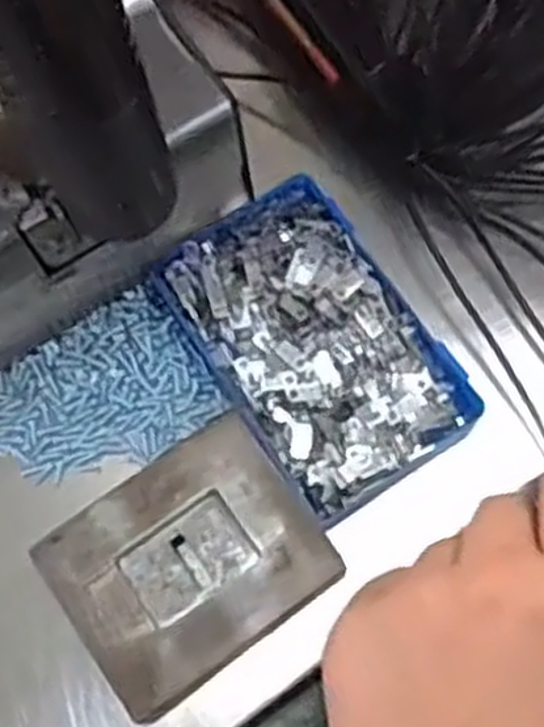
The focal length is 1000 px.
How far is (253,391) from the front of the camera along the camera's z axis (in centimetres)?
35.0

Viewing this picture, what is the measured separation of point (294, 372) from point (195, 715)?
0.118 meters

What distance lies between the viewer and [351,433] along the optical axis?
345 mm

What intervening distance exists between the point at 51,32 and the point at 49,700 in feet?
0.716

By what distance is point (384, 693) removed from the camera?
0.263 metres

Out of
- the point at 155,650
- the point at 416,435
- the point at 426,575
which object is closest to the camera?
the point at 426,575

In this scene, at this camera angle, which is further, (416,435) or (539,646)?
(416,435)

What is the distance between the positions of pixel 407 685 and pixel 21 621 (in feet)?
0.466

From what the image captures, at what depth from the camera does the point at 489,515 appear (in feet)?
0.964

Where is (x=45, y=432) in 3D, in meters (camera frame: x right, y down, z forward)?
(-0.079, 0.024, 0.358)

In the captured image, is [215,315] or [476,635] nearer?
[476,635]

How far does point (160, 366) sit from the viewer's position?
1.186 ft

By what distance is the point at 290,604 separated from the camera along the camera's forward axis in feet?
1.024

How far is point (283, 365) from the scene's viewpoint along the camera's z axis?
0.353m

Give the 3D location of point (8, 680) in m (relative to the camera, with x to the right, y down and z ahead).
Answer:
(-0.086, 0.104, 0.336)

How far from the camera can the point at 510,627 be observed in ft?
0.827

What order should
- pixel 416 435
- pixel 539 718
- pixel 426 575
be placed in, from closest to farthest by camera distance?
pixel 539 718
pixel 426 575
pixel 416 435

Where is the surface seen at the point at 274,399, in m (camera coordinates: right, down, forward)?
(0.001, 0.012, 0.350)

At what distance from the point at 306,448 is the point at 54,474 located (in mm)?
88

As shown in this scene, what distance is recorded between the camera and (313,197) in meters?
0.370

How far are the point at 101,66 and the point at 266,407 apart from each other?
5.93 inches

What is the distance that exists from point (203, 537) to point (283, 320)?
82 millimetres
